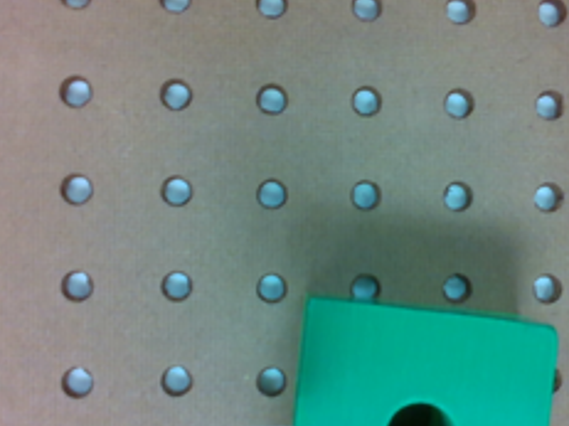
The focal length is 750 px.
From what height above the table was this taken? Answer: The camera is at 0.204 metres.
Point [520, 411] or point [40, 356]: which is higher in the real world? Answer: It's point [520, 411].
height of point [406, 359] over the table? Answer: Its height is 0.031 metres.
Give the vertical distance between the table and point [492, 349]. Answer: Its height is 0.031 metres.
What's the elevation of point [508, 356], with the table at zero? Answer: It's 0.031 metres up.
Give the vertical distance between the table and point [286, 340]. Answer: It's 0.000 metres up.
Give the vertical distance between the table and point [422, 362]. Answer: It's 0.031 metres up.
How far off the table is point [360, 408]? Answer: It's 0.031 metres up.
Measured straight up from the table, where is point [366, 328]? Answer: It's 0.031 metres up.
